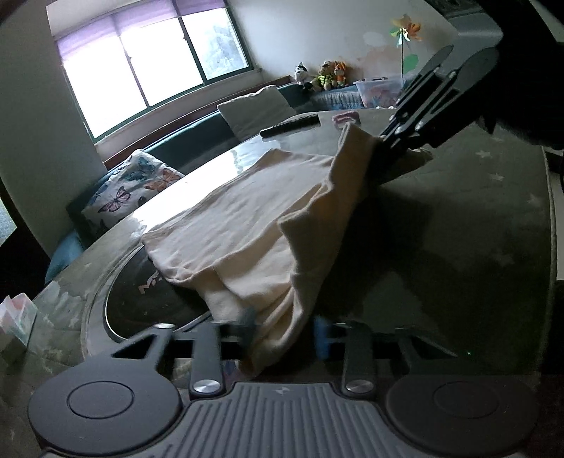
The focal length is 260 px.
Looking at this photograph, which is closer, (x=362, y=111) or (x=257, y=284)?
(x=257, y=284)

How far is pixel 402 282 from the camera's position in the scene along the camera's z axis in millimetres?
172

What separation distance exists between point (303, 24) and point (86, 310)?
268.4cm

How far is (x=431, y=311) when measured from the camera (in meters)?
0.145

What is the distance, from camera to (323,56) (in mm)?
1941

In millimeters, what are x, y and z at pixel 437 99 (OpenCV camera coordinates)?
(106, -101, 135)

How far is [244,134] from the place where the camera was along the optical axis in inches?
74.73

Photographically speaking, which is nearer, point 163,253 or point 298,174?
point 163,253

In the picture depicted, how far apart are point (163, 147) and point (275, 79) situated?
1.686m

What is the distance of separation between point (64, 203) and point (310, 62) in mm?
2472

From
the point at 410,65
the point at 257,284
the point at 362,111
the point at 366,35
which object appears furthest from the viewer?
the point at 366,35

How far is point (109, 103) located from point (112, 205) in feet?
4.842

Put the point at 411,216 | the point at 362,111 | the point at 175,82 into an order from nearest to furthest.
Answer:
the point at 411,216 < the point at 362,111 < the point at 175,82

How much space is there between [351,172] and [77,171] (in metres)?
1.996

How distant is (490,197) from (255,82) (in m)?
3.110

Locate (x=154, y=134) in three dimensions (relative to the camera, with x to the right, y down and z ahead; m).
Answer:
(-1.090, -0.961, 1.876)

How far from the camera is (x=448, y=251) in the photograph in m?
0.177

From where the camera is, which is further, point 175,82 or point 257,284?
point 175,82

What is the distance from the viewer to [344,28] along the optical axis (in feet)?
5.172

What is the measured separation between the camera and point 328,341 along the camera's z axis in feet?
0.336

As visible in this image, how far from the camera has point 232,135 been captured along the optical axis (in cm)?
194.4

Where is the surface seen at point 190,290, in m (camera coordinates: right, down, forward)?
(-0.094, 0.043, 0.252)

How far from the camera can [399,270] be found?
182 mm
